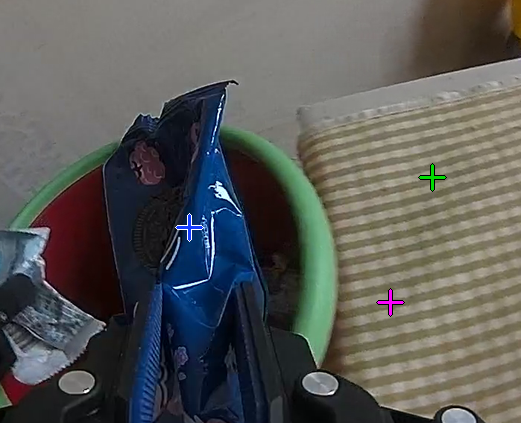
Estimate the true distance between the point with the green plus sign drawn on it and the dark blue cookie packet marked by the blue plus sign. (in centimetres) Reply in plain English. ~19.8 cm
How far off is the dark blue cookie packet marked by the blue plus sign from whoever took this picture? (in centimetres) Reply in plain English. It's about 12.0 cm away.
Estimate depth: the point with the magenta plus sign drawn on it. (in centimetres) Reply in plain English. The point with the magenta plus sign drawn on it sits about 24.1 cm away.
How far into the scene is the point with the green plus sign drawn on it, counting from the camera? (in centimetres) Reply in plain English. The point with the green plus sign drawn on it sits about 27.1 cm away.
